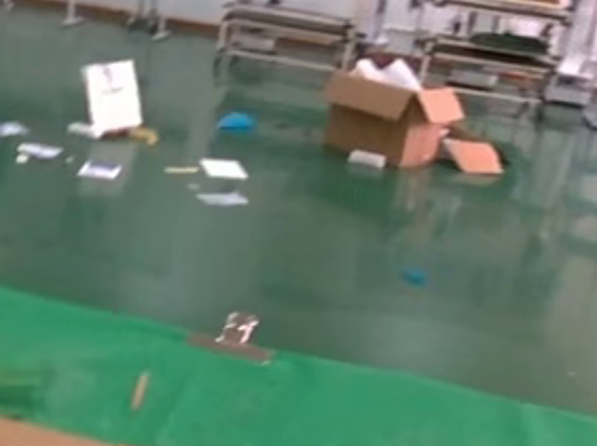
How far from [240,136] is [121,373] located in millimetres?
3988

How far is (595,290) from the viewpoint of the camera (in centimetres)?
338.0

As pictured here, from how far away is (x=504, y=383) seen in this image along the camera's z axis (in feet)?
8.235

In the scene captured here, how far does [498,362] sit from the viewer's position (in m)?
2.626

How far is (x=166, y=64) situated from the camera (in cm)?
597.6

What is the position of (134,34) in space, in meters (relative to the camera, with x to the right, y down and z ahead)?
(-1.346, -1.534, 6.829)

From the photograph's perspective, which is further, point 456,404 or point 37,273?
point 37,273

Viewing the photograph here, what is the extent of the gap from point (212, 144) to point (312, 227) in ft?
3.563

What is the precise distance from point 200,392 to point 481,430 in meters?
0.222

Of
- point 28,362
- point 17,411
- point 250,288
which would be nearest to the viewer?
point 17,411

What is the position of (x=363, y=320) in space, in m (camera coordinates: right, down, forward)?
(0.209, 0.321, 2.722)

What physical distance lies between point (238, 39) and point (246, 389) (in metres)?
6.346

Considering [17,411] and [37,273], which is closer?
[17,411]

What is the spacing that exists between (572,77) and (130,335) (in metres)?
6.546

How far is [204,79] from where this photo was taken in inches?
225.09

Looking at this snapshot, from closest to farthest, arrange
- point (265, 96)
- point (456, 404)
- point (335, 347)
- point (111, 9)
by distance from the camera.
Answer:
point (456, 404) < point (335, 347) < point (265, 96) < point (111, 9)

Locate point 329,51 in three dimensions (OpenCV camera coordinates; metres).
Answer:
(0.239, -1.370, 6.794)

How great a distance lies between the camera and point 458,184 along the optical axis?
14.576ft

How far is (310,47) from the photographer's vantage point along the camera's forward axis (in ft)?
22.322

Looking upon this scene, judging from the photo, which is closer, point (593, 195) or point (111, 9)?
point (593, 195)

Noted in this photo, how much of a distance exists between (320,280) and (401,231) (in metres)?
0.750

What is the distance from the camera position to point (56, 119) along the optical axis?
430.7 centimetres

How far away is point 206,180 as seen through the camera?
3802mm
